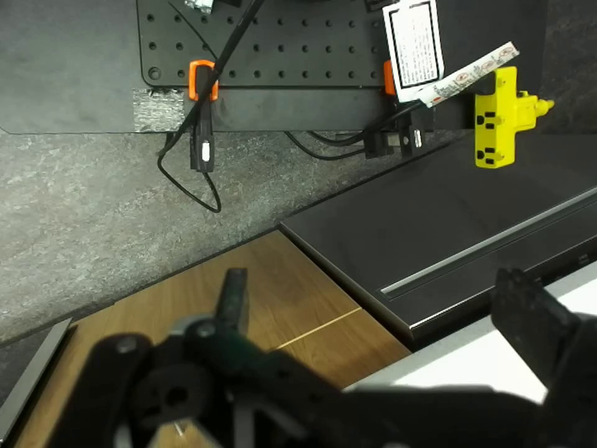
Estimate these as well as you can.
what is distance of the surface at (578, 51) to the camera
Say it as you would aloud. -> one hundred forty-seven centimetres
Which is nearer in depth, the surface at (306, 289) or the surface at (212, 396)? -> the surface at (212, 396)
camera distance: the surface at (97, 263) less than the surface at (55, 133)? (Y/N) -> N
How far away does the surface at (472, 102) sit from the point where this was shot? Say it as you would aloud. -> fifty-three centimetres
